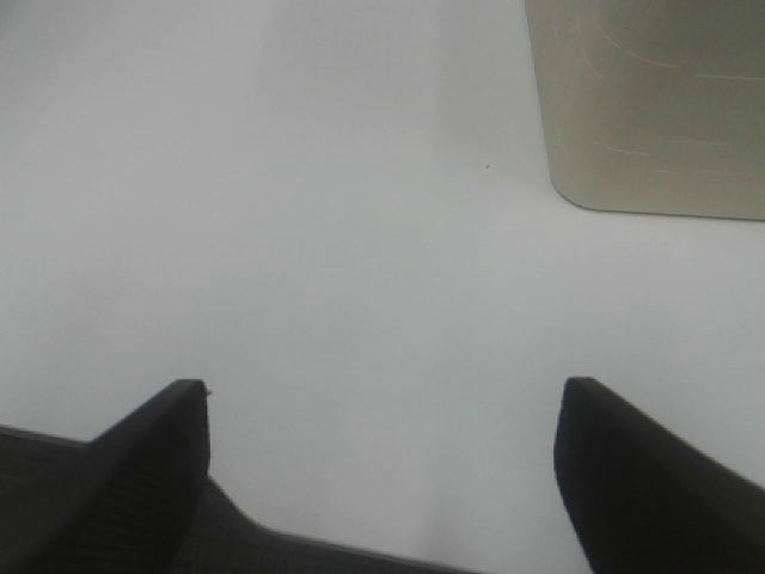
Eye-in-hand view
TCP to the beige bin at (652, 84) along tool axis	22 cm
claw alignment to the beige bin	right 14 cm, up 5 cm
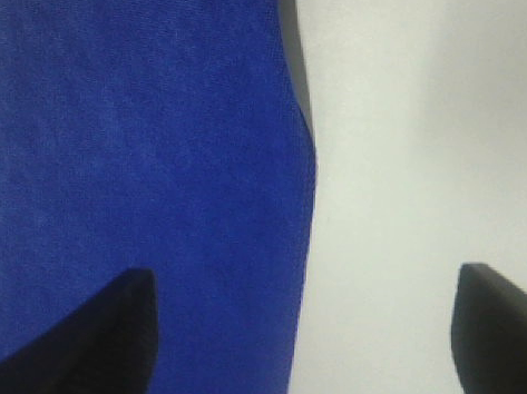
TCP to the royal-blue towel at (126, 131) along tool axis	18 cm
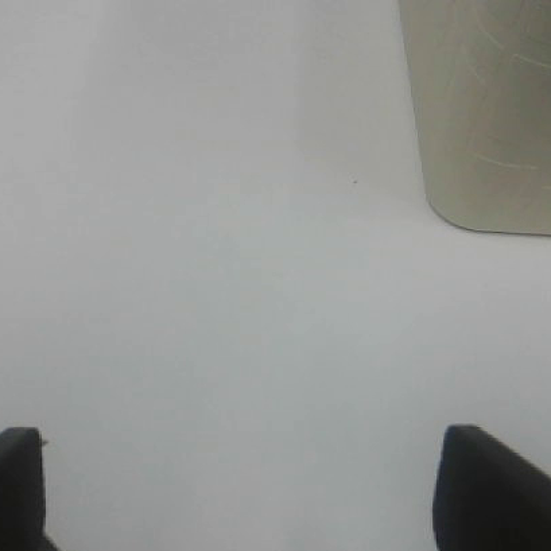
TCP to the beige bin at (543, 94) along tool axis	22 cm
